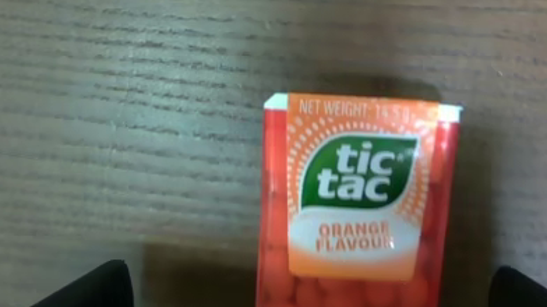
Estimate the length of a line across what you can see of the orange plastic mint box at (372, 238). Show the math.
Real size ≈ 3.4 cm
Edges: (261, 234), (443, 242)
Size in pixels = √((443 − 261)² + (242 − 234)²) = 182 px
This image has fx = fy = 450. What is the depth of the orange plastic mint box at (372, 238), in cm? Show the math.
Distance = focal length × real size ÷ size in pixels = 450 × 3.4 ÷ 182 = 8.4 cm
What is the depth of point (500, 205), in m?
0.100
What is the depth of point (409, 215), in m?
0.083
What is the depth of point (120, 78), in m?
0.099
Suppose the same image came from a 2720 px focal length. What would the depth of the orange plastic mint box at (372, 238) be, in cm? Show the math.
Distance = focal length × real size ÷ size in pixels = 2720 × 3.4 ÷ 182 = 50.8 cm
